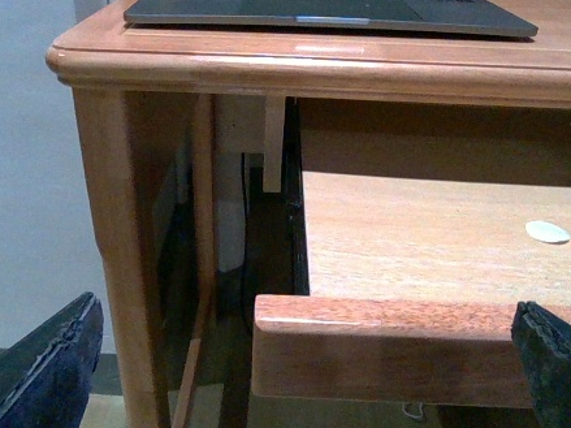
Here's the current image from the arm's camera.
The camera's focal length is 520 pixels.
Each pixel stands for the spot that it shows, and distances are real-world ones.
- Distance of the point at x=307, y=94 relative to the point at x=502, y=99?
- 125 mm
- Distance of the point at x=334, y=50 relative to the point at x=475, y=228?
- 145 mm
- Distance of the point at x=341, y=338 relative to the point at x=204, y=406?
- 815 mm
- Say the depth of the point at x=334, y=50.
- 343 mm
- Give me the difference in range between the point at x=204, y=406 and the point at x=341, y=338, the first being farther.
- 736 mm
